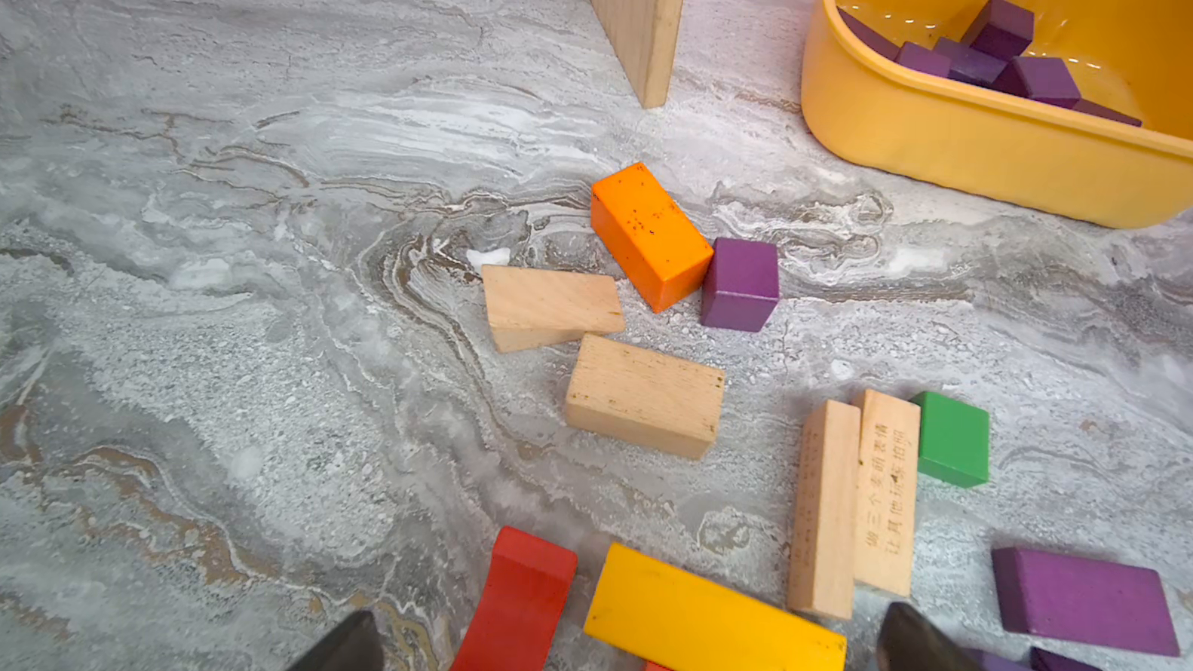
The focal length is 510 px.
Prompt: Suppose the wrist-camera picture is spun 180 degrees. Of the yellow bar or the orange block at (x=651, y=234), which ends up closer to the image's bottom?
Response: the orange block

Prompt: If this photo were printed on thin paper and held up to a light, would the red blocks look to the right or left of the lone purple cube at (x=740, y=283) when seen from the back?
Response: right

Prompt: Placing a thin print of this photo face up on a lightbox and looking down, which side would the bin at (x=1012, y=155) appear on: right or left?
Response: right

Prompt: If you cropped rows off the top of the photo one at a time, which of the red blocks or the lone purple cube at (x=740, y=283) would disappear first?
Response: the lone purple cube

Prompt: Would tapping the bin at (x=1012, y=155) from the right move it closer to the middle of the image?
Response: yes

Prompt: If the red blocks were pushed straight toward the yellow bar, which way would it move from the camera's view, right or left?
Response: right

